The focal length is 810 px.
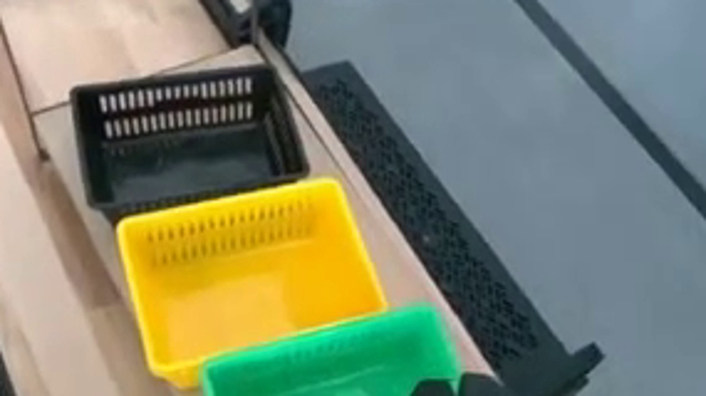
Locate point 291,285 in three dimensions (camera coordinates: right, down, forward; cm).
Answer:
(-4.6, 6.7, 59.9)

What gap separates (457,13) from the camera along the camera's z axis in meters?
2.364

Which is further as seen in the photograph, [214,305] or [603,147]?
[603,147]

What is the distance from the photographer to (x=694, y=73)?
242.0 centimetres

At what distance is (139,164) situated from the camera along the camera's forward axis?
647 millimetres

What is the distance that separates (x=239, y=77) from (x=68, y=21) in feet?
0.733

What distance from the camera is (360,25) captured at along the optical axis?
224.1 centimetres

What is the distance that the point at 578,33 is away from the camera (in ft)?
7.952

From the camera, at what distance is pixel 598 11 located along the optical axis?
8.261 feet

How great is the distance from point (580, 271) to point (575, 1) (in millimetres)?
1033

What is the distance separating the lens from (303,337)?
48.7 cm

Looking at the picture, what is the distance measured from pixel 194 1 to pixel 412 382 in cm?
48.7

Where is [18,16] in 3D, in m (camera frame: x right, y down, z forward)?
(-0.317, -0.170, 0.787)

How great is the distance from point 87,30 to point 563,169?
1485 millimetres

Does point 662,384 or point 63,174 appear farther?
point 662,384

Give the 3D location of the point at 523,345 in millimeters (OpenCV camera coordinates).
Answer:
(215, 186, 997)

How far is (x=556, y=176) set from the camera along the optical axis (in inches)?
79.81

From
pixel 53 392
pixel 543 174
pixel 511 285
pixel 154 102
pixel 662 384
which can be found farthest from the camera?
pixel 543 174

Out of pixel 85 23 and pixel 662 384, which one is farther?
pixel 662 384

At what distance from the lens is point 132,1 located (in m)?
0.830

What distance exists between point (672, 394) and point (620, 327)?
0.593 ft

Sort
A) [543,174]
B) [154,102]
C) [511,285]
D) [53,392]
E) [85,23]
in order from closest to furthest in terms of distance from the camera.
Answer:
[53,392] → [154,102] → [85,23] → [511,285] → [543,174]

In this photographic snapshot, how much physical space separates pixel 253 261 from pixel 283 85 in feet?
0.544
